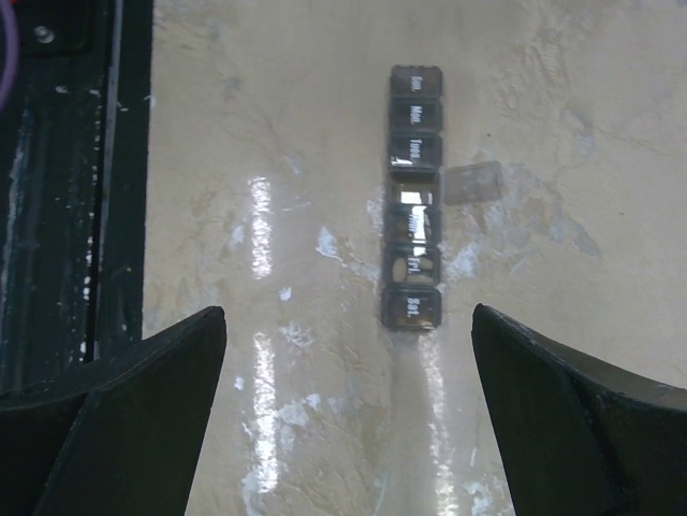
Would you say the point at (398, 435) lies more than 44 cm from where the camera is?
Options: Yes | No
No
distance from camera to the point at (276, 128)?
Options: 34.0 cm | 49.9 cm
34.0 cm
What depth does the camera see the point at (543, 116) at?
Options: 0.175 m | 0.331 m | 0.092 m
0.331 m
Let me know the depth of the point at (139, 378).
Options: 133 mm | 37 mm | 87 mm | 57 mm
87 mm
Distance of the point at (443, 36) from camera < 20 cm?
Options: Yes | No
No
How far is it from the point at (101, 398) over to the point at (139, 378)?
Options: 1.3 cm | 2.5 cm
1.3 cm
